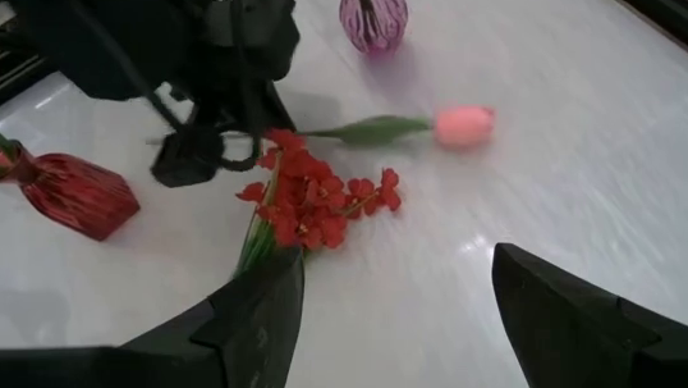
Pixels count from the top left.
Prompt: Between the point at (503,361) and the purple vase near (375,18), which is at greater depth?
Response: the purple vase near (375,18)

